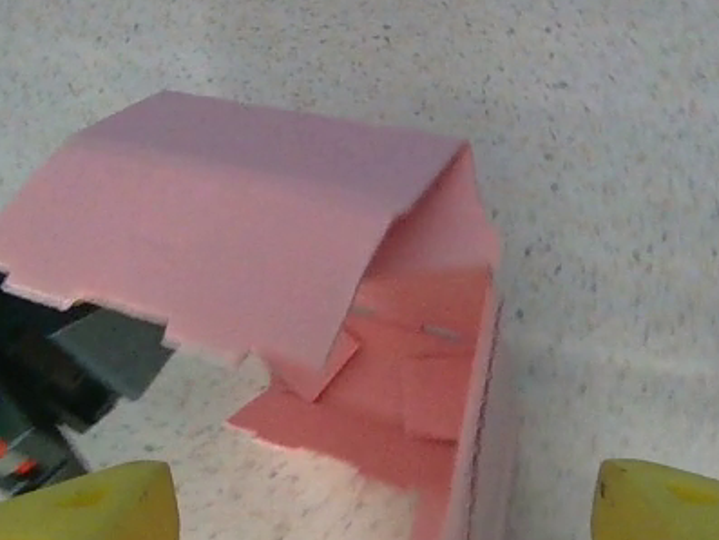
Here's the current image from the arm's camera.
Operator: Please report the distance between the lens and the spot at (636,252).
Robot: 12.6 in
Operator: Please report the distance between the lens and the spot at (460,78).
Robot: 15.0 in
Operator: Find the distance between the spot at (131,372) and the camera.
Robot: 9.9 in
